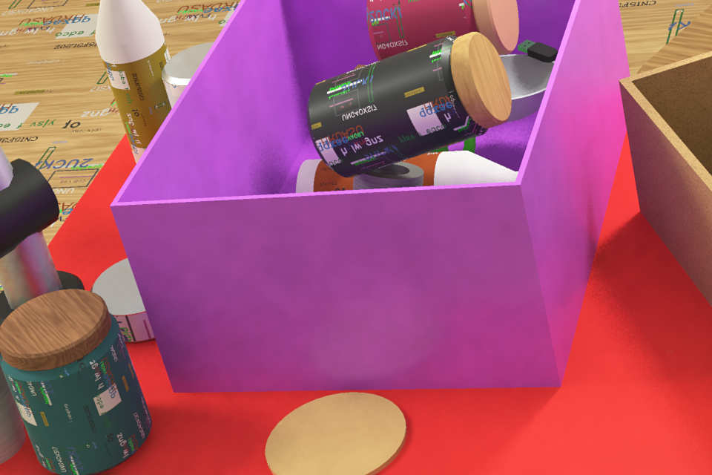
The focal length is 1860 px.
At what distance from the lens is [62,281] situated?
59.56 inches

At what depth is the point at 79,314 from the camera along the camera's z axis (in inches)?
51.87

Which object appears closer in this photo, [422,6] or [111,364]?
[111,364]

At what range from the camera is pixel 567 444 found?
125.7cm

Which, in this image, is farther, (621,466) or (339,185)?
(339,185)

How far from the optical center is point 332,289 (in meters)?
1.312

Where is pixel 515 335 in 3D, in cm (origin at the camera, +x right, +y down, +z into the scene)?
(11.2, 6.9, 129.5)

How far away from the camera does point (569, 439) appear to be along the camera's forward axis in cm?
126.1

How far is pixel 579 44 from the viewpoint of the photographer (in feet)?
4.653

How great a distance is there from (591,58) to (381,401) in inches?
13.06

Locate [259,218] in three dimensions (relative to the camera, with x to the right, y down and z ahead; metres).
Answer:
(-0.067, -0.013, 1.293)

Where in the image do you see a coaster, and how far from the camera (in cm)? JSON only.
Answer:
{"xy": [337, 436], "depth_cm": 131.3}

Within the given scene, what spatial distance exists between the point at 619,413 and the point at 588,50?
1.049 feet

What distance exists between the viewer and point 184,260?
1331mm

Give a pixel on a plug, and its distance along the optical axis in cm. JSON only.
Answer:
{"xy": [538, 50], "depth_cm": 155.6}

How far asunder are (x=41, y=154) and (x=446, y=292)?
235.5cm

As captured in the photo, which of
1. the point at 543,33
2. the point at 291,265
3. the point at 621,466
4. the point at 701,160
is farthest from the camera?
the point at 543,33

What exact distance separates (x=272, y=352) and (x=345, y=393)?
6.2 centimetres

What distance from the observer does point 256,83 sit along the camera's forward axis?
1.584m
